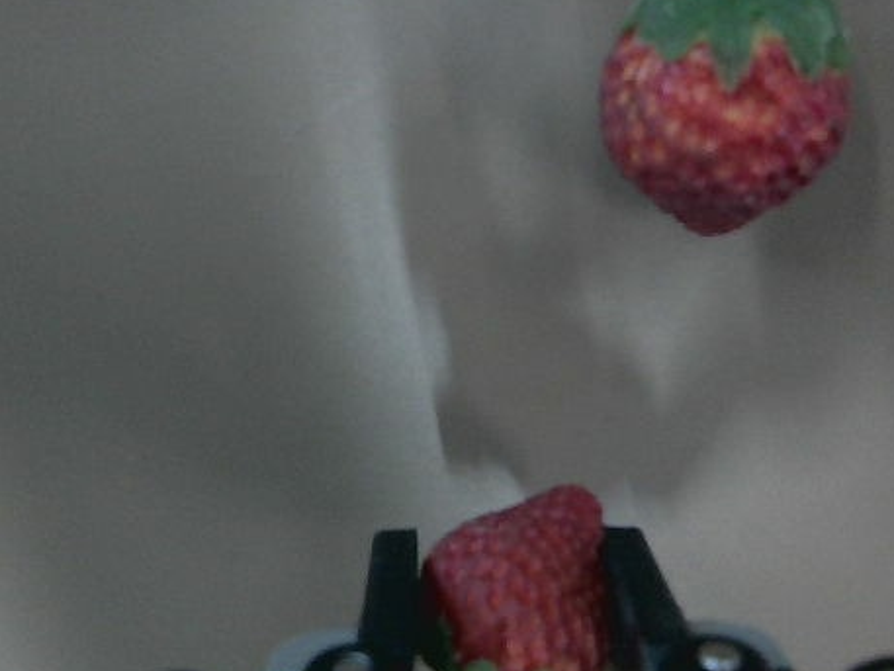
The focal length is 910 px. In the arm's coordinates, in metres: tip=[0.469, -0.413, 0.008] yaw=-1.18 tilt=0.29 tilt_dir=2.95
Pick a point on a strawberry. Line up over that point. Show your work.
Strawberry: pixel (724, 81)
Going straight down, the gripper lands at: (508, 586)
Gap right in the image ≈ 0.026 m
Gap up in the image ≈ 0.092 m
Image right, in the arm's axes = (cos(yaw), sin(yaw)) = (cos(-1.18), sin(-1.18)) = (0.381, -0.925)
Image up, in the arm's axes = (-sin(yaw), cos(yaw)) = (0.925, 0.381)
Move = gap right × image right + gap up × image up = 0.026 × (0.381, -0.925) + 0.092 × (0.925, 0.381) = (0.095, 0.011) m
Target = tip + move = (0.469, -0.413) + (0.095, 0.011) = (0.564, -0.402) m
Length of the move = √(0.095² + 0.011²) = 0.096 m
Lined up to begin with (within 0.02 m)? 0.096 ≥ 0.02, so no
